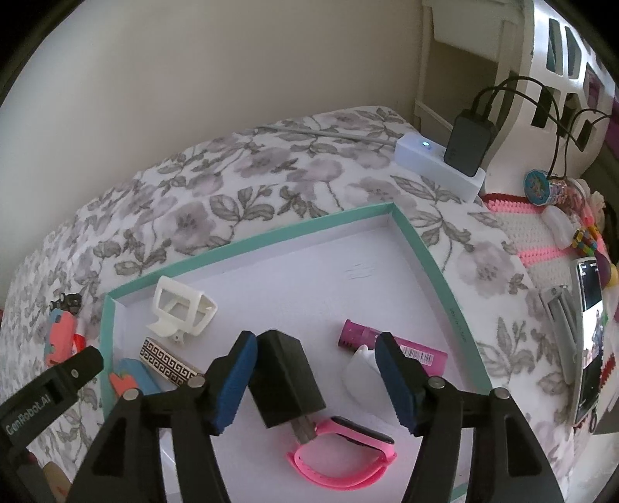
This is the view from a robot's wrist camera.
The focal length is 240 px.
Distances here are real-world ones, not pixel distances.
Question: How far are the spot at <497, 189> and the spot at <200, 323> from each other?
Answer: 37.6 centimetres.

Question: Ranking the spot at <118, 222> and the spot at <378, 427> by distance from the camera, which comes out farther?
Answer: The spot at <118, 222>.

Question: Is the spot at <159, 120> at a shallower depth than the spot at <472, 183>? Reply YES or NO.
Answer: NO.

Question: Please tell me the depth of the spot at <200, 323> as seen from the camera.
Answer: 17.3 centimetres.

Question: Depth estimate for the spot at <447, 240>, please.
Answer: 20.4 centimetres.

Question: Let me know the depth of the spot at <497, 189>.
Answer: 23.6 centimetres.

